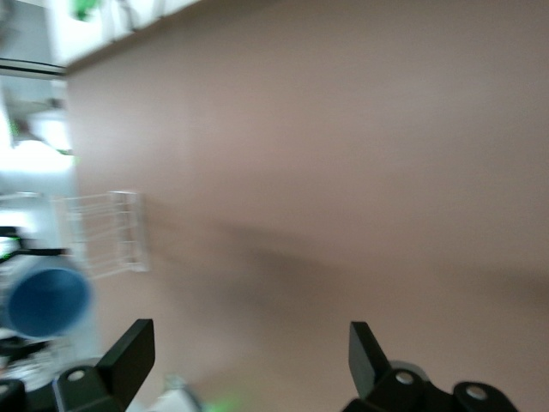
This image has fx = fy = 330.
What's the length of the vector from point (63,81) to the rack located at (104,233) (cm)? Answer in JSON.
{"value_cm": 51.9}
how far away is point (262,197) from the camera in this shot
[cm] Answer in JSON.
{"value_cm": 58.0}
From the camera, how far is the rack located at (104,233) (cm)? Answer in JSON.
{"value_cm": 105.4}
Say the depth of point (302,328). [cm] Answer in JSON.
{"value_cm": 56.8}
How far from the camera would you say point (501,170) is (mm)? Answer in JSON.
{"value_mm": 347}
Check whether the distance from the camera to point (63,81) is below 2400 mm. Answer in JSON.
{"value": true}
